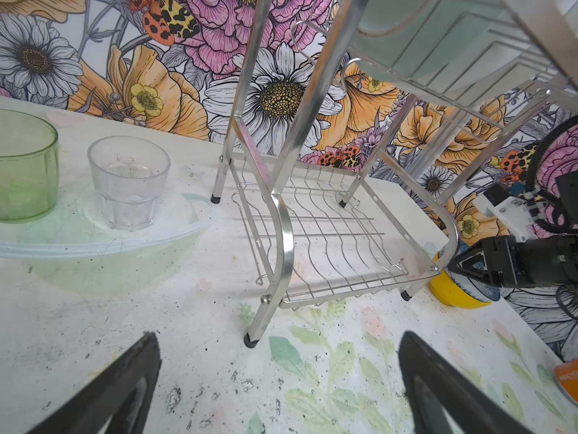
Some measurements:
The yellow bowl near (456, 295) and the point at (25, 411): distance?
0.566 meters
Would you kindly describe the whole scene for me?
A two-tier rack stands on a pale tabletop with a faded leafy pattern, with a green cup and a clear cup to its left. Behind it is a backdrop covered in large, colourful flowers. A black robot arm reaches in from the right near a yellow bowl, and two dark gripper fingers show at the bottom edge.
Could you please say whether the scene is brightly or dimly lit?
The scene is brightly lit.
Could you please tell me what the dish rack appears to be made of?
The dish rack appears to be made of shiny metal.
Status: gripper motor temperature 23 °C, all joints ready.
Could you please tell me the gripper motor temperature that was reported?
23 °C
